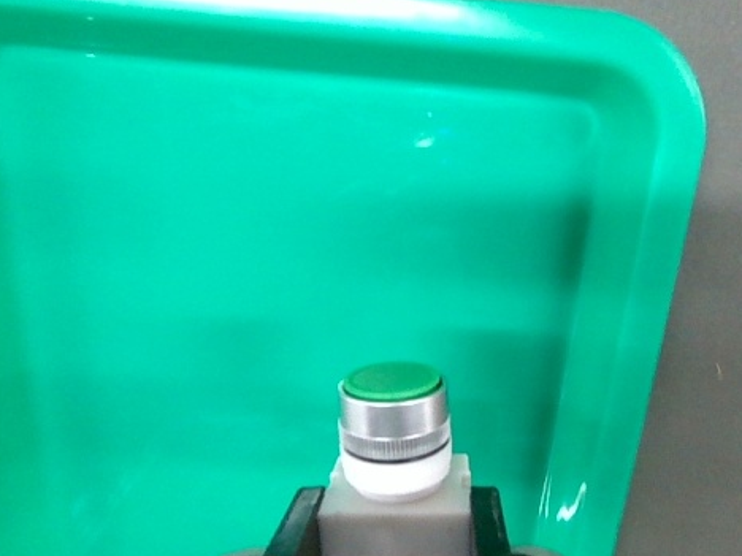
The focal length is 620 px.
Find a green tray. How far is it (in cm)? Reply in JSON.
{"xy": [216, 192], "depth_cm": 22.3}
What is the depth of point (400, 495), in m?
0.145
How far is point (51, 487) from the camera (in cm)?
26.3
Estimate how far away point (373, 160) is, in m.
0.218
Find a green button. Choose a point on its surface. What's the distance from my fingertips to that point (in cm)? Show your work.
Where the fingertips would meet: at (399, 549), depth ≈ 16.4 cm
Green button: at (386, 382), depth ≈ 15.0 cm
Forward = object depth − fingertip depth = 15.0 − 16.4 = -1.4 cm
Right of the fingertips ≈ -0.2 cm
Down from the fingertips ≈ -4.6 cm
Straight-line distance = √(forward² + right² + down²) = √((-1.4)² + (-0.2)² + (-4.6)²) = 4.8 cm
